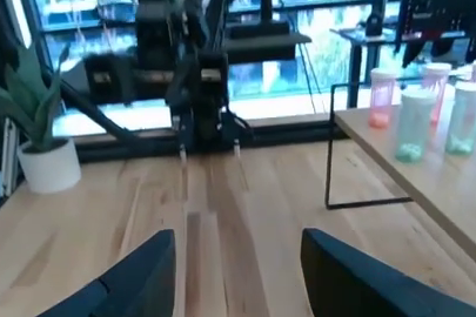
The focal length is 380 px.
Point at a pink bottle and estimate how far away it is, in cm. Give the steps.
Location: (382, 74)
Edge pixels: (382, 128), (384, 68)
Span in pixels = √((384 - 382)² + (128 - 68)²) = 60 px
Real span ≈ 6.5 cm
Depth = focal length × real span / span in pixels = 380 × 6.5 / 60 = 41.2 cm
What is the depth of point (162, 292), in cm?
8.5
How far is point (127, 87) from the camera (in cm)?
51.2
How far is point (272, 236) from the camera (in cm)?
50.3
